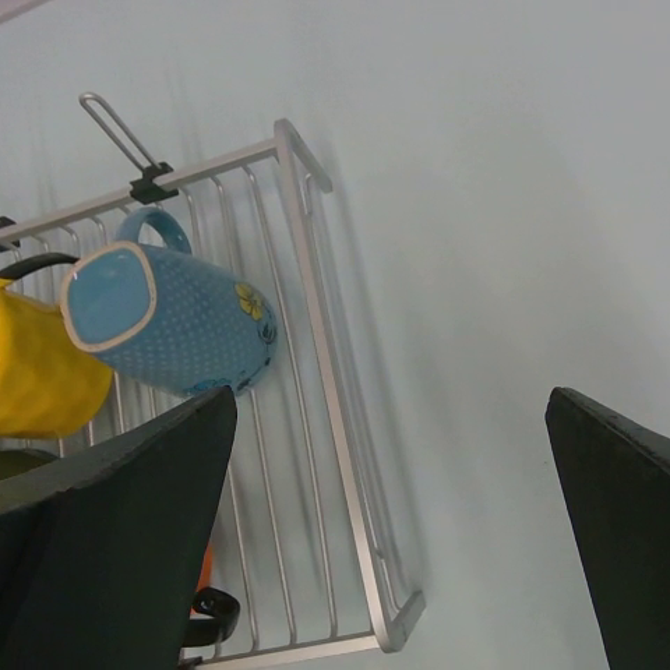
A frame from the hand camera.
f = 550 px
If the yellow cup at (17, 380) is handed over to where the light blue cup at (166, 317) sits, which way does it travel in the image, left or right?
Answer:
right
With pixel x increasing to the right, is the light blue cup at (166, 317)'s x-coordinate minus the image centre's x positive or negative?
Answer:
negative
Which side of centre, left or right, is the only one the yellow cup at (17, 380) is present in?
Answer:
left
